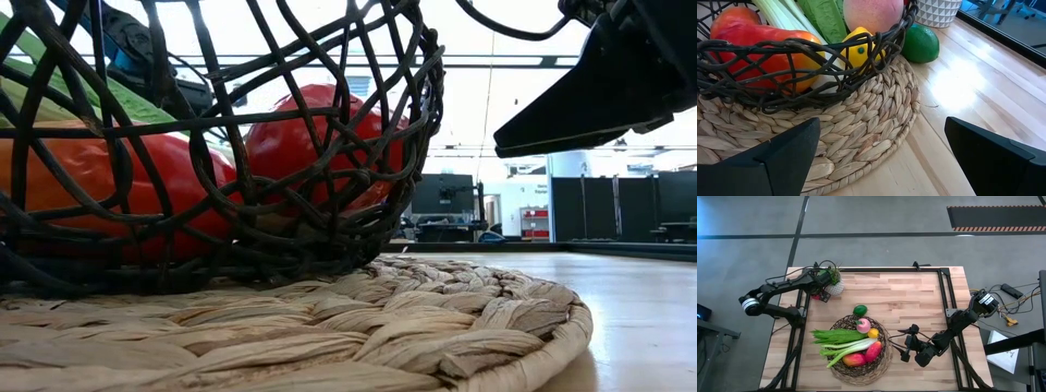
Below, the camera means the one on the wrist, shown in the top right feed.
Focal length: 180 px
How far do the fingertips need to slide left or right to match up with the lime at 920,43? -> right: 2.9 inches
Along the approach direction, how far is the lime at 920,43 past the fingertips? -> 8.6 inches
